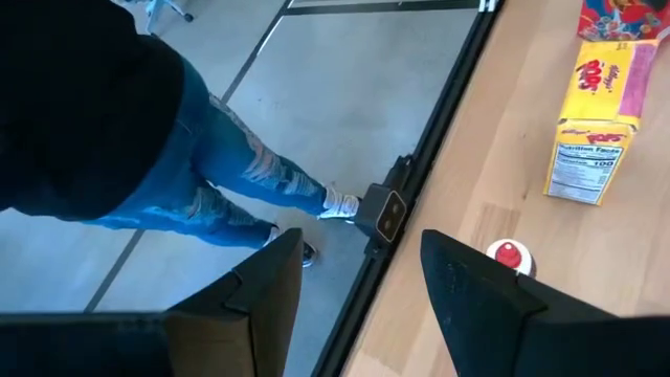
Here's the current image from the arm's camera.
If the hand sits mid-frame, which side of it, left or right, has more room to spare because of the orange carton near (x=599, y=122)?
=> left
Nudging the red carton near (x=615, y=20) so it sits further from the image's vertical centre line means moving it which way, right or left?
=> right
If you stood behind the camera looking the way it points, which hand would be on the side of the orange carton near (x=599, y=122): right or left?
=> right
